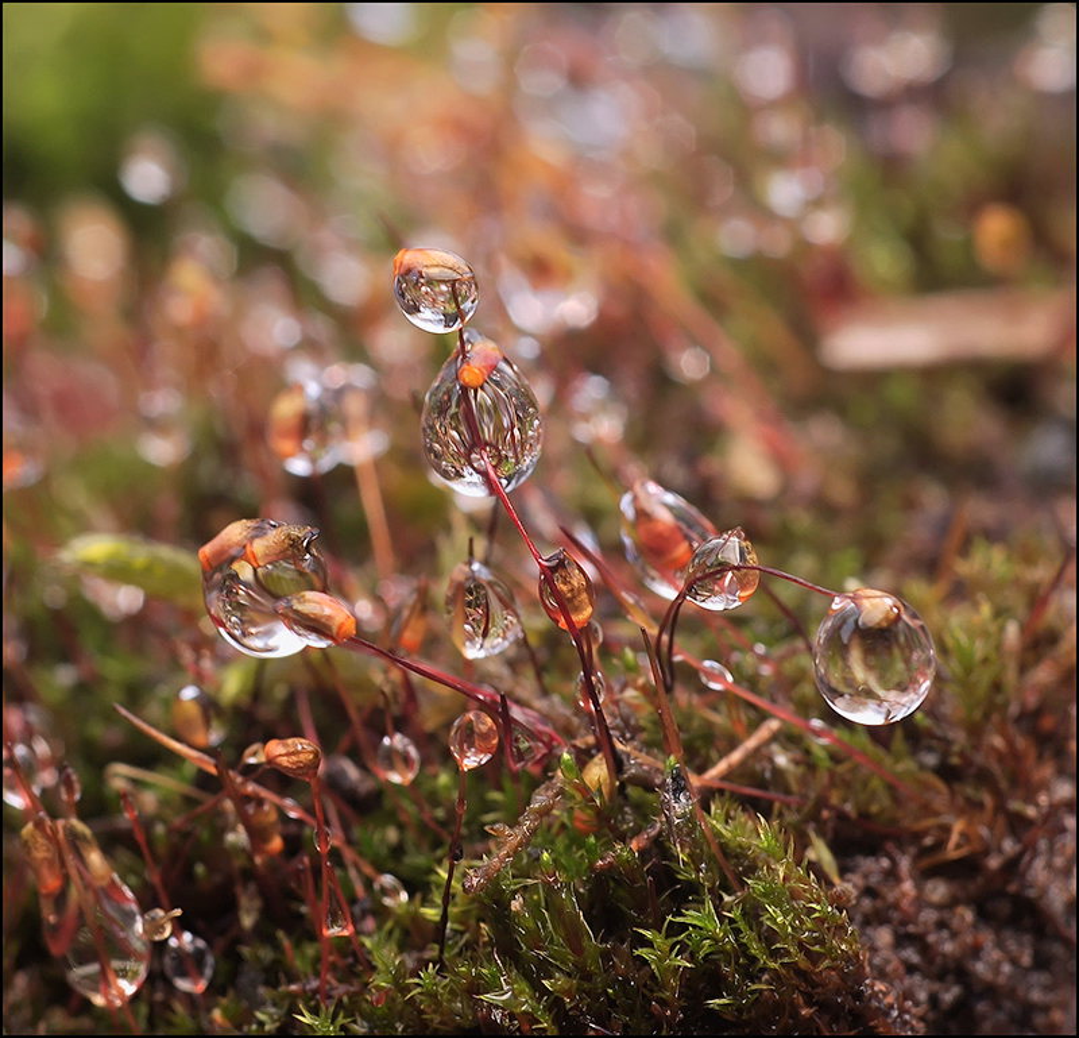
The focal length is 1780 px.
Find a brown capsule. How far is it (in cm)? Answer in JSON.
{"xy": [568, 590], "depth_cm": 4.2}
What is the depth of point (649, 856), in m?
0.04
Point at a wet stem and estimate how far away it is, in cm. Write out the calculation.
Position in the image: (542, 566)
Edge pixels: (457, 335), (615, 784)
Apparent span = sqrt((615 - 457)**2 + (784 - 335)**2) = 476 px
Real span ~ 1.1 cm
Distance = focal length * real span / apparent span = 1780 * 1.1 / 476 = 4.1 cm
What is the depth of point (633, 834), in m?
0.04
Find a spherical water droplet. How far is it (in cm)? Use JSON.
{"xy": [492, 424], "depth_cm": 4.1}
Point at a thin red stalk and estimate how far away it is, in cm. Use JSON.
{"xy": [452, 865], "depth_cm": 4.2}
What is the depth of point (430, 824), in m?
0.05
